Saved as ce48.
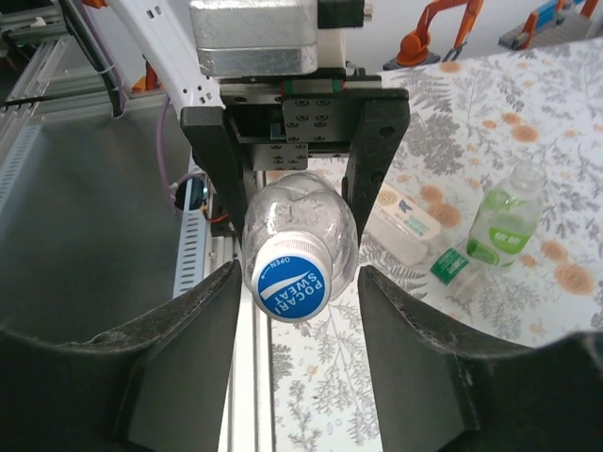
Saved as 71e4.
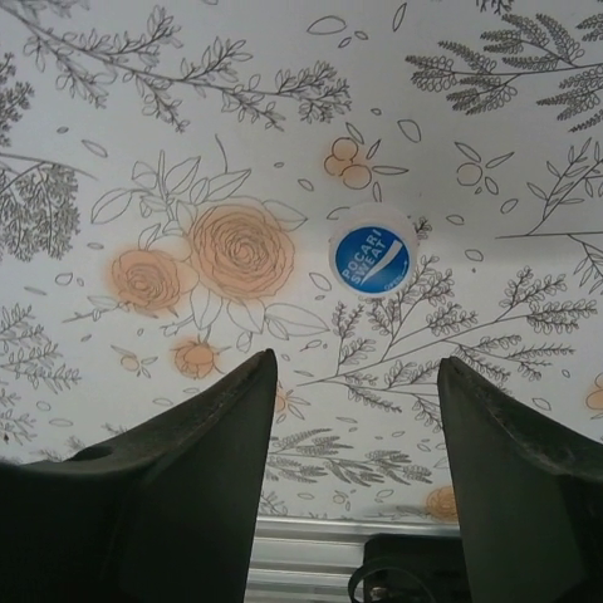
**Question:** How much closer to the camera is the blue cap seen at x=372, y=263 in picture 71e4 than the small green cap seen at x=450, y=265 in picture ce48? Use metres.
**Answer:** 0.272

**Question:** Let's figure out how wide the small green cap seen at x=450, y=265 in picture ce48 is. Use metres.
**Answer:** 0.027

